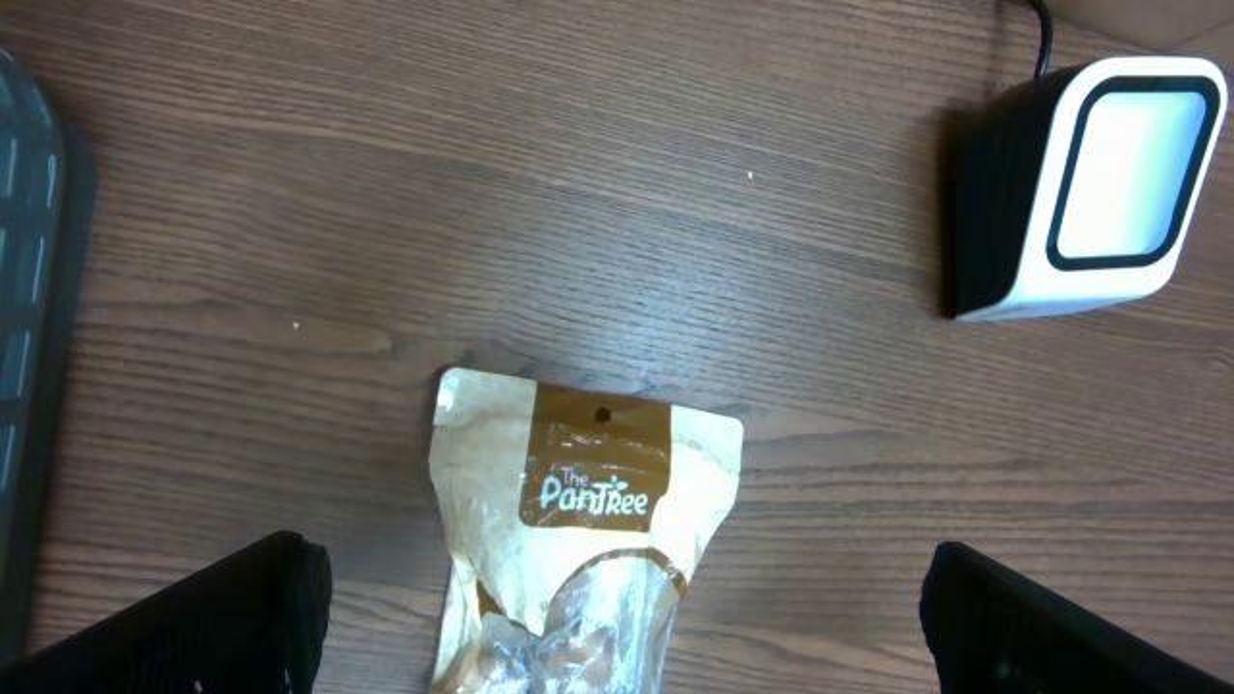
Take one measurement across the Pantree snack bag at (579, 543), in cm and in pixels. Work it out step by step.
Actual span ≈ 12.6 cm
Endpoints: (446, 529), (701, 556)
Apparent span = sqrt((701 - 446)^2 + (556 - 529)^2) = 256 px
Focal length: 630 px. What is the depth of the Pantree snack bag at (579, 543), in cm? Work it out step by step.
Distance = focal length * actual span / apparent span = 630 * 12.6 / 256 = 31.0 cm
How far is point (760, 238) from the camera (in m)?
0.334
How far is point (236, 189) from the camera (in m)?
0.289
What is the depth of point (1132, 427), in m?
0.379
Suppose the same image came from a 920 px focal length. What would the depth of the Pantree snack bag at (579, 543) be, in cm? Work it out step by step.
Distance = focal length * actual span / apparent span = 920 * 12.6 / 256 = 45.3 cm
